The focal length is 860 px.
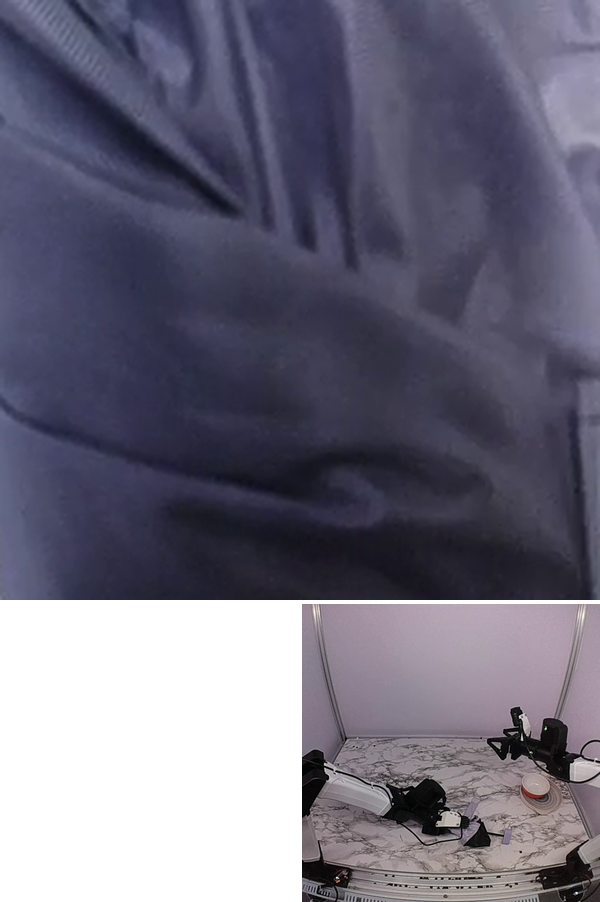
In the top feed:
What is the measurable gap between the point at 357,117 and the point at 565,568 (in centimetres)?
5.9

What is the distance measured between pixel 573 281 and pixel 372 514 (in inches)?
1.43

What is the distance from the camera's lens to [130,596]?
105 millimetres

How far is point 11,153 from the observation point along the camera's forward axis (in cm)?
12.7

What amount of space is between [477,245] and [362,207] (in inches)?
0.58

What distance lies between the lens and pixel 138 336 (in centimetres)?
11.5

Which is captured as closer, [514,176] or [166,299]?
[514,176]

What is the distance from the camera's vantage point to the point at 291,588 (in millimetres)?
103

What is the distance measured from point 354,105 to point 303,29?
0.039ft

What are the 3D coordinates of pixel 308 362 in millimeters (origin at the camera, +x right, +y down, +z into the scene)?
(1, 8, 105)

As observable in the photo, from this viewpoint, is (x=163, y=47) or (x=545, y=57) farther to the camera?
(x=163, y=47)

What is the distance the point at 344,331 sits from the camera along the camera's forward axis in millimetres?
104

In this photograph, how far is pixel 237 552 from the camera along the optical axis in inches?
4.17

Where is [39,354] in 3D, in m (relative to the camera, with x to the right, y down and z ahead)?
(-0.038, 0.008, 0.121)

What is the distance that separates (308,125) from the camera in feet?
0.341

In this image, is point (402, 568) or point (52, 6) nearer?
point (402, 568)

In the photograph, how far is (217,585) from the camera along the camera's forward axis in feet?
0.344

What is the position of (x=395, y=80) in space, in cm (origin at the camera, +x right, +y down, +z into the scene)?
(1.1, -2.5, 9.7)

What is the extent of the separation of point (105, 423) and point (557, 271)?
0.207 feet

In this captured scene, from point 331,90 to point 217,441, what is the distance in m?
0.046

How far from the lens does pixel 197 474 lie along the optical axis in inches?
4.33
